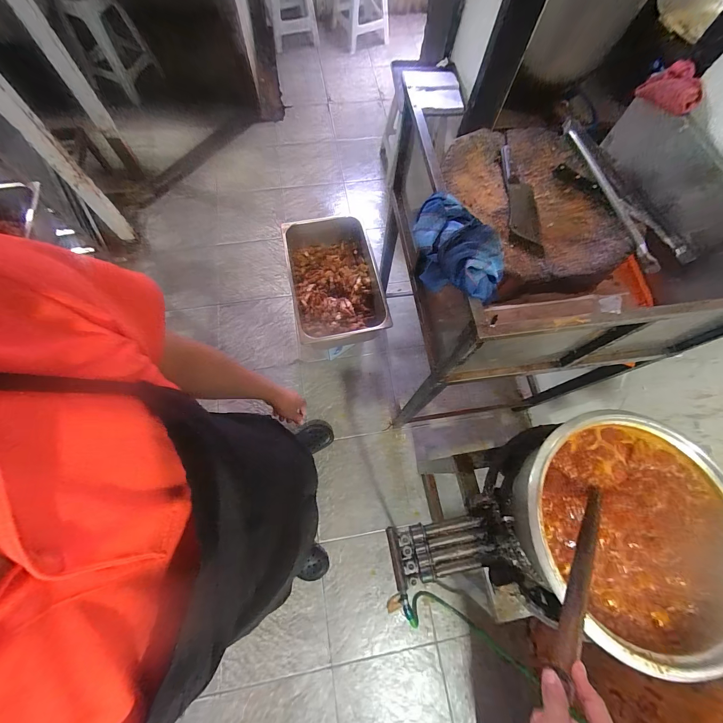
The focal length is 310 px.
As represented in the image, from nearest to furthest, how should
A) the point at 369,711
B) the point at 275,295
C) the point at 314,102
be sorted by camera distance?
the point at 369,711
the point at 275,295
the point at 314,102

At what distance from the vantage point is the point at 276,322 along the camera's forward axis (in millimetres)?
1559

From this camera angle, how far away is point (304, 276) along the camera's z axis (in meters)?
1.202

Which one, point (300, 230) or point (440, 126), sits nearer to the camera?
point (300, 230)

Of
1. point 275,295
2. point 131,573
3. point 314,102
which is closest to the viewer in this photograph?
point 131,573

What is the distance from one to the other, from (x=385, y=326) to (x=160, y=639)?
2.992 ft

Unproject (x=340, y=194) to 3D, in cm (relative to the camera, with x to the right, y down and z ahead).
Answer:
(-12.4, -100.8, 184.4)

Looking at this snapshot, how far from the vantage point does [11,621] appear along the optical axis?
136mm

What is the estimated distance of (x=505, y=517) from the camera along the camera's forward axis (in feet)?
2.460

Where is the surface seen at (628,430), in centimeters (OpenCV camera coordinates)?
(60.6, 15.6, 69.4)

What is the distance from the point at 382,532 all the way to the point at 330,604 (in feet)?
1.035

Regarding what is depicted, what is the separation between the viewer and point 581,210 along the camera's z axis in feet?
2.677

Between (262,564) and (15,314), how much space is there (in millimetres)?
323

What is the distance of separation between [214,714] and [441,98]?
2.867 meters

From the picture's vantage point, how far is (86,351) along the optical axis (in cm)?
20.8

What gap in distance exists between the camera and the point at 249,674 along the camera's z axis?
1100 mm

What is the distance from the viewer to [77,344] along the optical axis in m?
0.206

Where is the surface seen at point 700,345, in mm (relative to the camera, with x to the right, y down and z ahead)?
(816, -39, 736)

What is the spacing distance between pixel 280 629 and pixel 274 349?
113.2cm

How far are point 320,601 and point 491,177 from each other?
1550mm

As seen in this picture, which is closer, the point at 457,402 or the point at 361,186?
the point at 457,402

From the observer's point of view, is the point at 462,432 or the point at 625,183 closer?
the point at 625,183

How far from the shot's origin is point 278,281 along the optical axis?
1.629m
